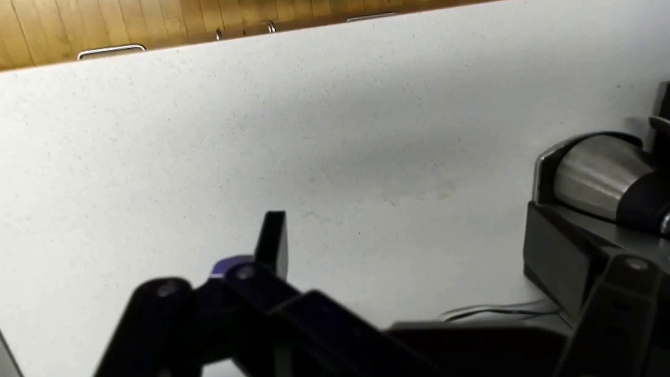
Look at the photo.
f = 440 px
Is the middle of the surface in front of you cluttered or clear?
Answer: Mostly clear
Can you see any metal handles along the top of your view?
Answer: Yes, there are metal handles along the top edge.
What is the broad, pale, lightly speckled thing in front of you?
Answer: It is a countertop.
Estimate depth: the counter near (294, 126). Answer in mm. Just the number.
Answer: 681
